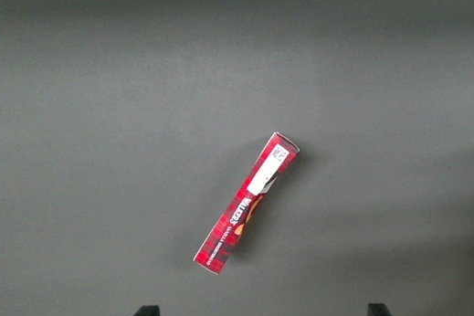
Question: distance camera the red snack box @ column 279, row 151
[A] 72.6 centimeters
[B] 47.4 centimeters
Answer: [B] 47.4 centimeters

